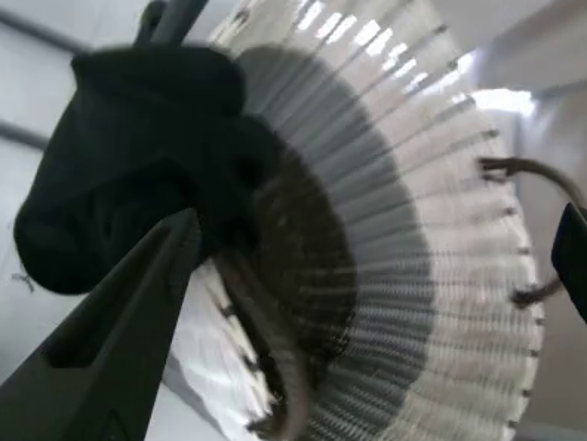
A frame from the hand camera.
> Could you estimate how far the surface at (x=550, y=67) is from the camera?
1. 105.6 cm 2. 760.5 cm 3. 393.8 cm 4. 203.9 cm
1
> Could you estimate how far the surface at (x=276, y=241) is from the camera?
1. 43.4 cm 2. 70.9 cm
2
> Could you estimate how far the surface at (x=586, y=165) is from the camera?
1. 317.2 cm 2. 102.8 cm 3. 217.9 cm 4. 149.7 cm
2
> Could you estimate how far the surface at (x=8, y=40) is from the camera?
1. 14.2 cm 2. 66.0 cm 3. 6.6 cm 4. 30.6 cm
2
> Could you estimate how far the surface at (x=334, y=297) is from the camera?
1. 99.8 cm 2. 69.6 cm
2
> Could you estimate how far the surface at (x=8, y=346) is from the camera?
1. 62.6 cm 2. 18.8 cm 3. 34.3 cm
1
